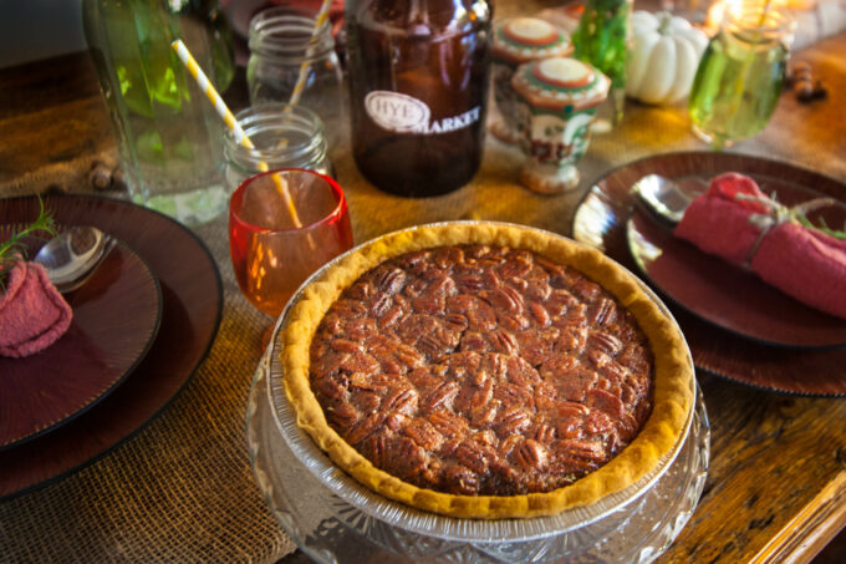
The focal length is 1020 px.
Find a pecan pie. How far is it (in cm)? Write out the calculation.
Position in the image: (488, 370)
Edge pixels: (286, 347), (689, 396)
Apparent span = √((689 − 286)² + (396 − 347)²) = 406 px
Physical span ≈ 24.0 cm
Depth = focal length × physical span / apparent span = 1020 × 24.0 / 406 = 60.3 cm
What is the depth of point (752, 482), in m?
0.632
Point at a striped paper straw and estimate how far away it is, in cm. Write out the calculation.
Position in the image: (230, 121)
Edge pixels: (173, 41), (300, 225)
Apparent span = √((300 − 173)² + (225 − 41)²) = 224 px
Physical span ≈ 14.9 cm
Depth = focal length × physical span / apparent span = 1020 × 14.9 / 224 = 67.8 cm
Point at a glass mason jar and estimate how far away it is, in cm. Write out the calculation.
Position in the image: (295, 64)
Edge pixels: (260, 13), (339, 140)
Apparent span = √((339 − 260)² + (140 − 13)²) = 150 px
Physical span ≈ 12.4 cm
Depth = focal length × physical span / apparent span = 1020 × 12.4 / 150 = 84.3 cm
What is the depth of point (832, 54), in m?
1.057
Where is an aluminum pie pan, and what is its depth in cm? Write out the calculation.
Position in the image: (434, 519)
Edge pixels: (270, 404), (647, 489)
Apparent span = √((647 − 270)² + (489 − 404)²) = 386 px
Physical span ≈ 20.5 cm
Depth = focal length × physical span / apparent span = 1020 × 20.5 / 386 = 54.2 cm
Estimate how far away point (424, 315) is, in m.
0.638
